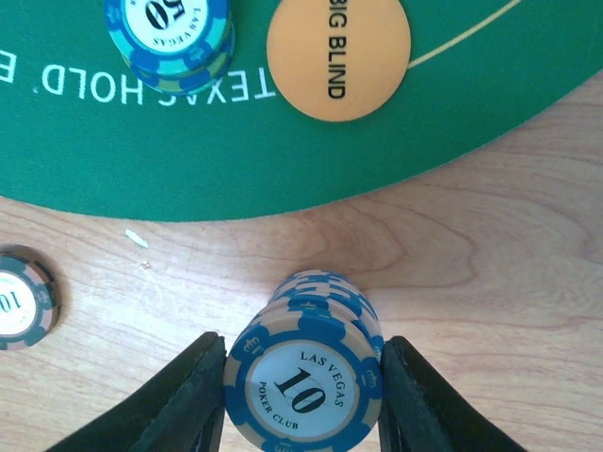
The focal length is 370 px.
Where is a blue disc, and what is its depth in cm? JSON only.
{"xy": [168, 38], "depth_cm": 11.7}
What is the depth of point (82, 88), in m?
0.14
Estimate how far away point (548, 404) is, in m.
0.15
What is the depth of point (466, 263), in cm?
14.0
